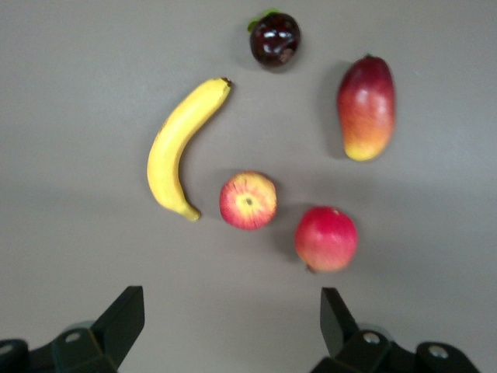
In this view, is the banana located at 180,148 located to the right of the fingertips?
no
Is the fruits located at 248,202 within 300 millimeters of the gripper's fingertips, taking the shortest straight path?
yes
Would a 300 millimeters advance along the gripper axis move the fingertips beyond the level of the banana located at 180,148?
yes
